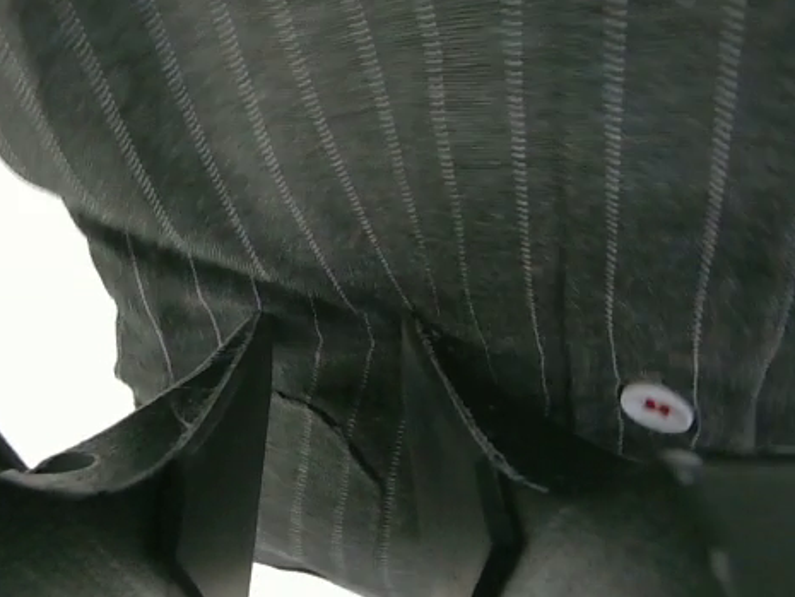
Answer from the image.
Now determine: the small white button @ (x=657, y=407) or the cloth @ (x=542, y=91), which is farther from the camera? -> It would be the small white button.
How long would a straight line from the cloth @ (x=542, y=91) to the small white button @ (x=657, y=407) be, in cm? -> 6cm or so.
